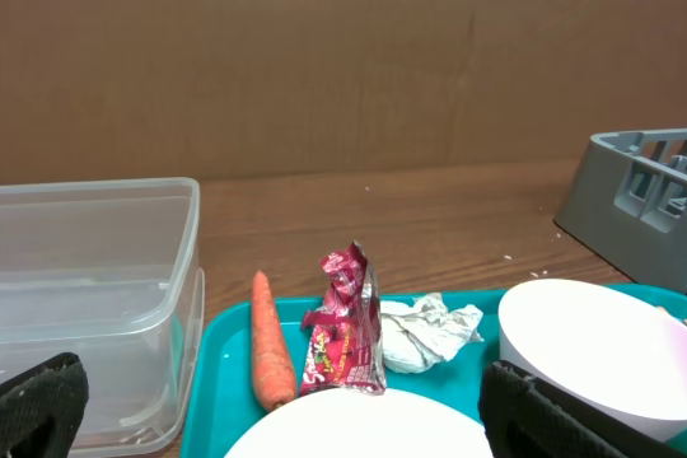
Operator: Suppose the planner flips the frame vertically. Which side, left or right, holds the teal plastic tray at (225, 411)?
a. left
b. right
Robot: a
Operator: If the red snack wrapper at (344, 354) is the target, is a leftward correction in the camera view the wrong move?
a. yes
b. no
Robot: a
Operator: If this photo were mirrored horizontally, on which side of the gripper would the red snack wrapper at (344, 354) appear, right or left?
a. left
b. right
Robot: a
